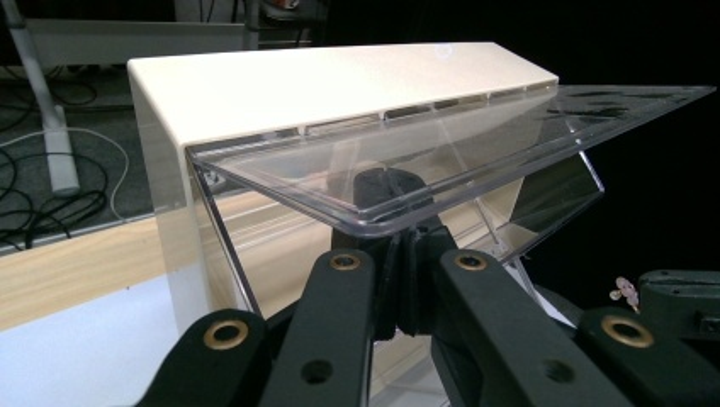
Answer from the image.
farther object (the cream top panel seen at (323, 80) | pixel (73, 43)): Pixel (73, 43).
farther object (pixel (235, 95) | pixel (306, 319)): Pixel (235, 95).
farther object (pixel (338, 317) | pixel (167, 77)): Pixel (167, 77).
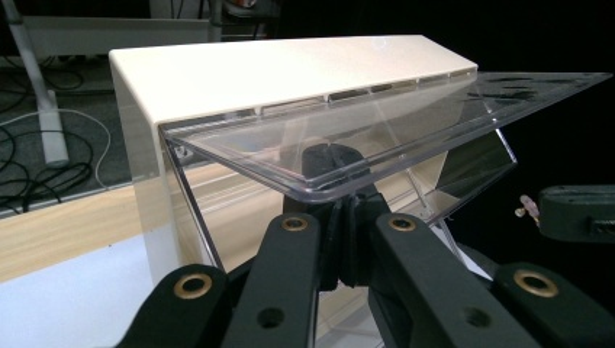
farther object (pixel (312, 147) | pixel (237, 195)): Pixel (237, 195).
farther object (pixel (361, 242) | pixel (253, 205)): Pixel (253, 205).
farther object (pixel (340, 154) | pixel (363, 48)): Pixel (363, 48).
